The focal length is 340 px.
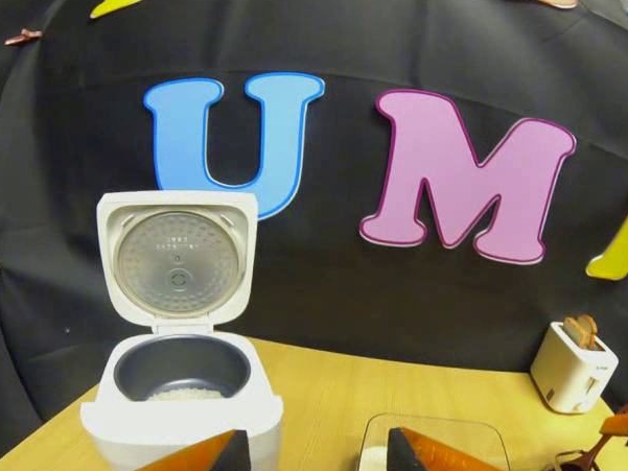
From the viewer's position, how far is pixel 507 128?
18.24 inches

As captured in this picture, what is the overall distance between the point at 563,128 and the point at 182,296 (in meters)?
0.73

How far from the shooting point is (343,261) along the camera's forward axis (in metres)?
0.62

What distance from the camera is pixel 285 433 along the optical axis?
0.46 metres

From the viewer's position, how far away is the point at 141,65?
518 mm

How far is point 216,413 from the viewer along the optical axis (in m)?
0.28

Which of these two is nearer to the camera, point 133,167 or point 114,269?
point 114,269

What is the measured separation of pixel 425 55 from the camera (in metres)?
0.45

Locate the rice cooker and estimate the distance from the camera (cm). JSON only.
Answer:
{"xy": [181, 417], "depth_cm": 26.8}

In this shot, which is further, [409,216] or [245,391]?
[409,216]

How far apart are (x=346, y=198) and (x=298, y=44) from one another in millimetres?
320

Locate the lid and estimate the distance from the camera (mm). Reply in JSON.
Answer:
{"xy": [177, 261], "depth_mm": 488}

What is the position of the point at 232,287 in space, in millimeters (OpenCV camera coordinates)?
(-135, 95, 534)

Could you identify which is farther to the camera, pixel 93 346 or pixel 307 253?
pixel 93 346

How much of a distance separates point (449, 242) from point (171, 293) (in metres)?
0.48

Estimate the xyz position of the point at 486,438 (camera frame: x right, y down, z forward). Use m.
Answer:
(0.255, 0.322, 0.353)

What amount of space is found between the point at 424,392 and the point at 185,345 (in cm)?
49.3

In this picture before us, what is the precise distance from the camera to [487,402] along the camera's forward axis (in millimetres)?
558

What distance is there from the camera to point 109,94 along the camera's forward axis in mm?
545

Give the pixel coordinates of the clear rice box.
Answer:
[478,436]
